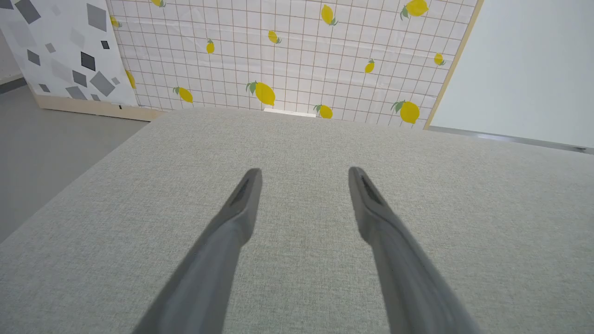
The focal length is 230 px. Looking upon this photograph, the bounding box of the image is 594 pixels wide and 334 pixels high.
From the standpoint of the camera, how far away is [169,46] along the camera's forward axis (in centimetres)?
85.6

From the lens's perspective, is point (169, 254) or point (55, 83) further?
point (55, 83)

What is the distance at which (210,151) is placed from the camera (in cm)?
31.9

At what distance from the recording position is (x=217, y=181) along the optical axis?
0.27 meters

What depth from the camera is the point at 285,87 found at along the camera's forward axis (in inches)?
35.78

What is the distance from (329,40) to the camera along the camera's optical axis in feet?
2.62

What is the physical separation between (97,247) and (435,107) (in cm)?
104.2

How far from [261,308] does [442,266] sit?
0.15 m

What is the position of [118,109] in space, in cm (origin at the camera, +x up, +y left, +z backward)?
(23.0, 82.9, -104.5)

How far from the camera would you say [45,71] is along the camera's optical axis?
0.96 meters

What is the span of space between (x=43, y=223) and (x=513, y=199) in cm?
51.7

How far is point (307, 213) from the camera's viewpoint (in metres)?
0.23

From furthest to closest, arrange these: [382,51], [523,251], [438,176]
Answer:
[382,51] → [438,176] → [523,251]

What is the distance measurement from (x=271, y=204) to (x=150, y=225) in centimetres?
11.7

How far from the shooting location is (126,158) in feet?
0.99

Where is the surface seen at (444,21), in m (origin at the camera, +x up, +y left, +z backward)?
(0.452, -0.490, -0.728)

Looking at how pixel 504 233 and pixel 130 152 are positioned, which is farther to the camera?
pixel 130 152

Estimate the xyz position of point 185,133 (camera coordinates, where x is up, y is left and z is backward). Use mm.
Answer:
(39, 173, -358)

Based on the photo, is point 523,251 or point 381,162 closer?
point 523,251

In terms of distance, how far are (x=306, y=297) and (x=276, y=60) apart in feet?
2.75

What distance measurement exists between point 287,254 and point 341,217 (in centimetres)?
6.9

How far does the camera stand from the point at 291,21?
775 mm

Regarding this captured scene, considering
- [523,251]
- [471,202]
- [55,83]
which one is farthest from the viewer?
[55,83]
